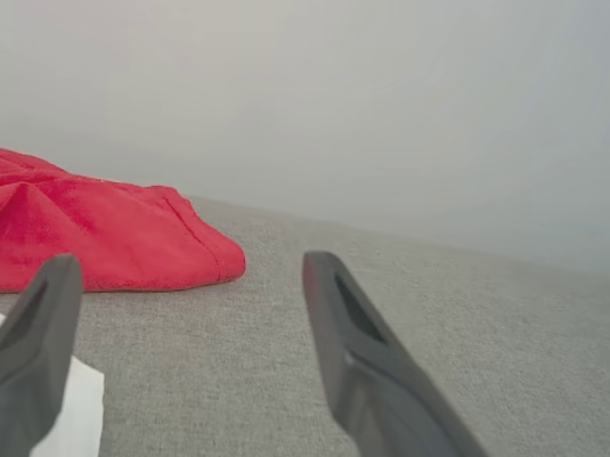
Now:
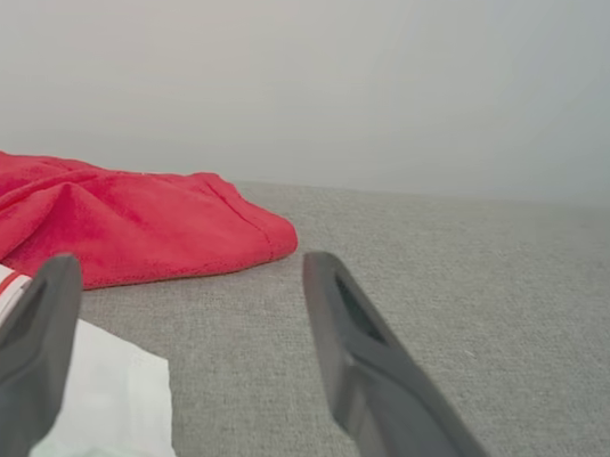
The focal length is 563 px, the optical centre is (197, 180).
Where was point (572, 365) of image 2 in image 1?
[488, 414]
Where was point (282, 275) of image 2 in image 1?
[227, 298]
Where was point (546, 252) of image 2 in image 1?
[477, 301]
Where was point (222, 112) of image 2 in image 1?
[186, 125]
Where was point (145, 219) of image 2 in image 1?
[97, 227]
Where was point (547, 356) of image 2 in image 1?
[466, 403]
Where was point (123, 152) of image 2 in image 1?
[82, 152]
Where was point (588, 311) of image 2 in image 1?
[508, 364]
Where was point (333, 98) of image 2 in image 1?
[295, 126]
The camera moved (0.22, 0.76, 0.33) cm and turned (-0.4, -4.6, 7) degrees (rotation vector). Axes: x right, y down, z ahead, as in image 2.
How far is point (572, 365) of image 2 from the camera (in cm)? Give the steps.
In image 1: (488, 414)
Lens distortion: too large to triangulate
Depth ≈ 26.0 cm
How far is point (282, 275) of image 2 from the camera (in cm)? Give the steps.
In image 1: (227, 298)
Lens distortion: small
Without the rotation = (227, 298) rotated by (0.4, 4.6, -7) degrees = (287, 288)
Parallax in y = 288 - 275 = 13 px
Pixels from centre = 288 - 180 = 108 px
Depth = (focal length · move down - pixels from centre · move ahead) / parallax = (563 · 0.76 - 108 · 0.33) / 13 = (427.88 - 35.64) / 13 = 392.24 / 13 = 30.2 cm
